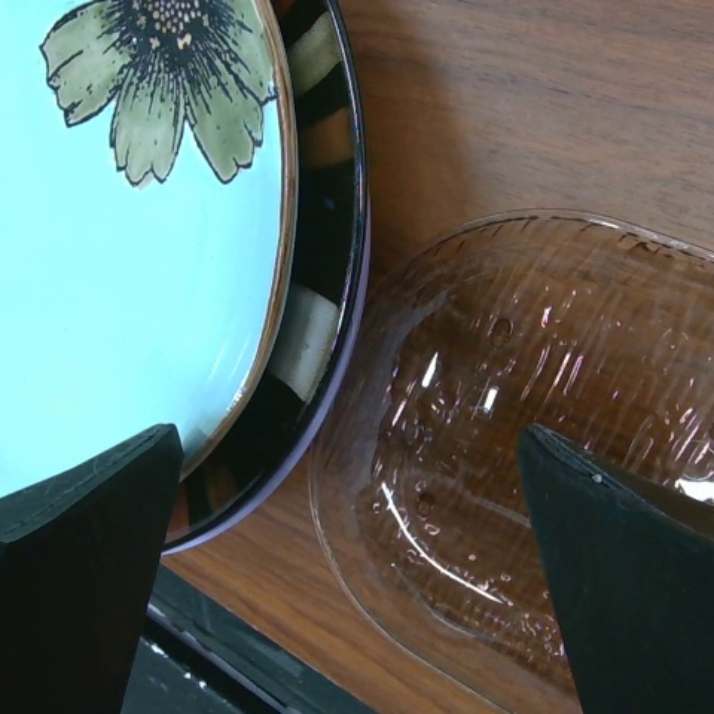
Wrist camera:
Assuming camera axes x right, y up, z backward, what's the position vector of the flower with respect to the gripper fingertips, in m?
-0.045, 0.098, -0.004
